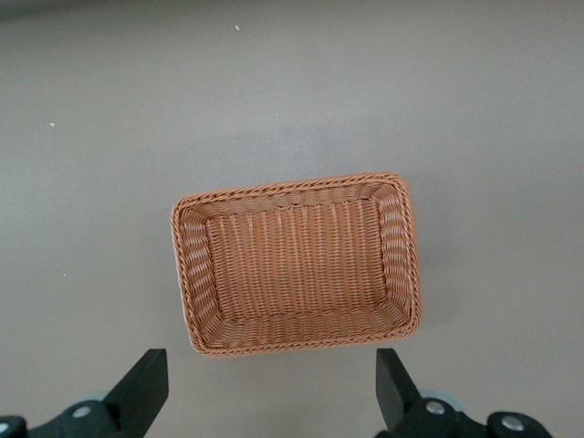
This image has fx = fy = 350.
Question: What is the forward (approach-axis) distance from the jaw tips to the brown basket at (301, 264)?
[A] 8.0 in [B] 4.0 in [C] 15.7 in
Answer: C

Question: How far across, left or right, is the brown basket from the jaws?
[A] left 0.8 in [B] right 0.8 in
Answer: B

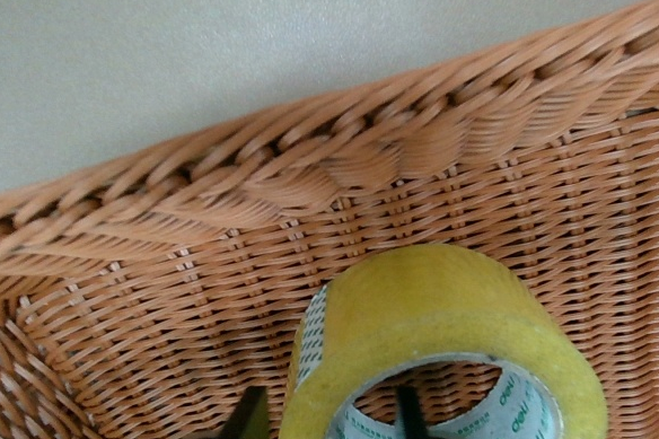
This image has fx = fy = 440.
Question: What is the forward (approach-axis) distance from the jaw tips to the brown basket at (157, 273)?
Answer: 0.5 in

Question: How far across, left or right, is the brown basket from the jaws?
[A] right 2.7 in [B] left 2.7 in
Answer: B

